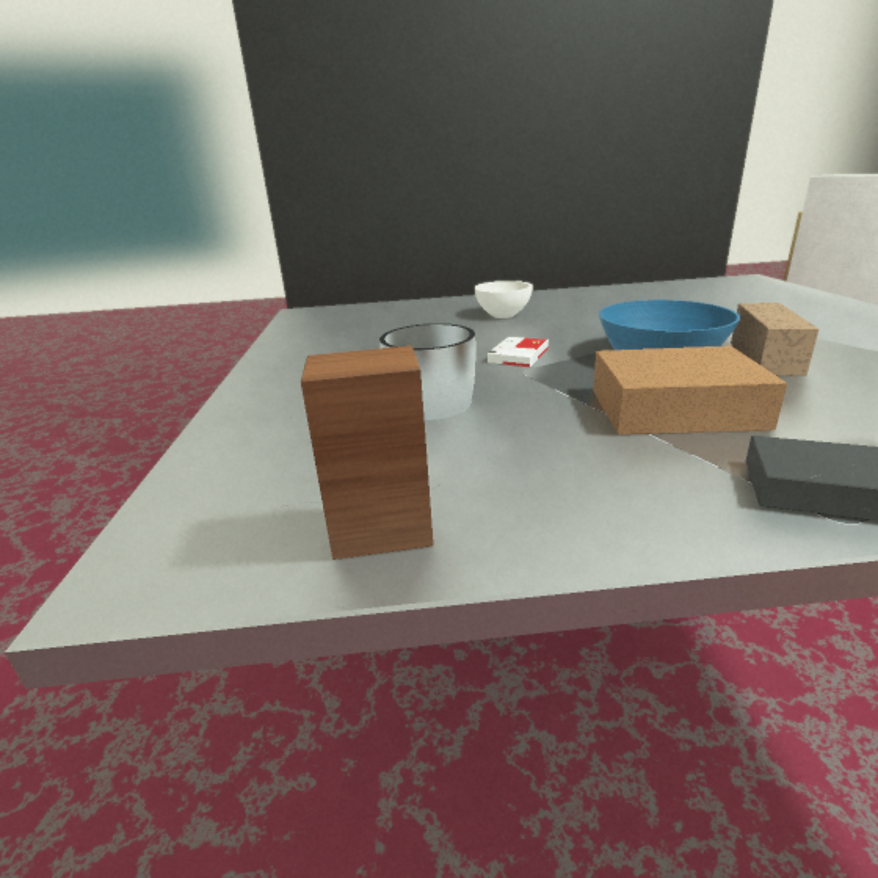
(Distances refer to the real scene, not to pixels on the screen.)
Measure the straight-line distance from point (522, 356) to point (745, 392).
22.8 cm.
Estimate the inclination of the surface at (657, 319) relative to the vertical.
28 deg.
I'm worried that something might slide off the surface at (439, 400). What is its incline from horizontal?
82 deg.
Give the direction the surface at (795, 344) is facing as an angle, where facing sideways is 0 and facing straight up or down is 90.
0 deg.
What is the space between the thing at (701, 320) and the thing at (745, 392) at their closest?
2.8 cm.
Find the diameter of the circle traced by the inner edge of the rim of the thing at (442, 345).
7.4 cm.
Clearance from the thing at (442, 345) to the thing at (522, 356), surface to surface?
8.6 cm.
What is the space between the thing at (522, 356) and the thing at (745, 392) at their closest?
9.1 cm.
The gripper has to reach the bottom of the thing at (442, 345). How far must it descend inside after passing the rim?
5.8 cm.
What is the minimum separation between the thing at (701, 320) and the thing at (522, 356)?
6.3 cm.
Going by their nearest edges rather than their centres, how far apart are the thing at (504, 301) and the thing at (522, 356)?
11.3 cm.
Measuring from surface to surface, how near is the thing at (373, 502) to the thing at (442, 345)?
13.0 cm.
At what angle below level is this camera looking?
26 deg.
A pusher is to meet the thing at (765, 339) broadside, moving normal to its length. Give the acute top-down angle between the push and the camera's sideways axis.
14 deg.
